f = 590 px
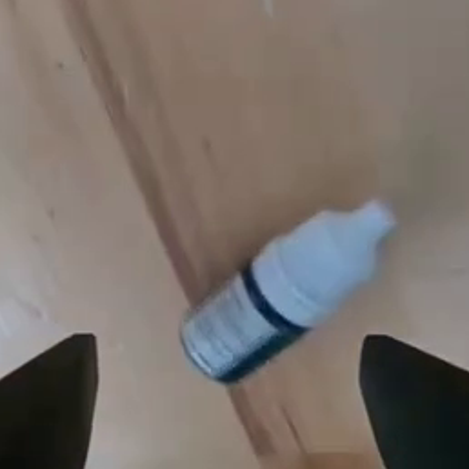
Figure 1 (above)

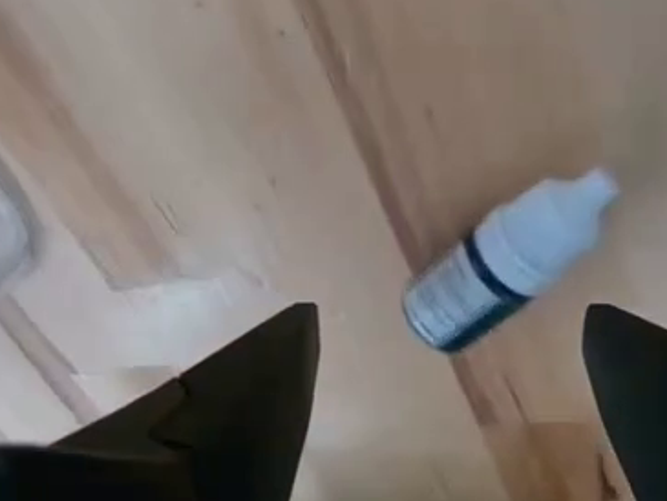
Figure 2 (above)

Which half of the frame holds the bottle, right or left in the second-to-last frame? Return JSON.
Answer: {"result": "right"}
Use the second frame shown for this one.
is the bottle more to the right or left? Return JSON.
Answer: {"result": "right"}
